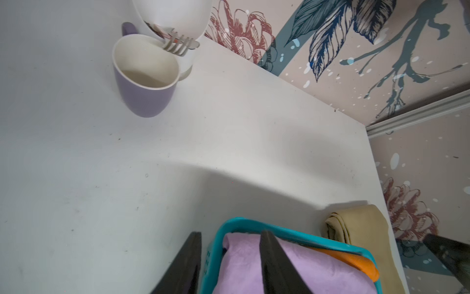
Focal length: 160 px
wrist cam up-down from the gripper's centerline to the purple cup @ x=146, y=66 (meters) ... 0.072 up
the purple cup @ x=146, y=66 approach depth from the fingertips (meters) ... 0.224
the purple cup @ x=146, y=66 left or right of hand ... left
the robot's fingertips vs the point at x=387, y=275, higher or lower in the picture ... higher
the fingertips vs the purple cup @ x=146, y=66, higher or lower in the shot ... lower
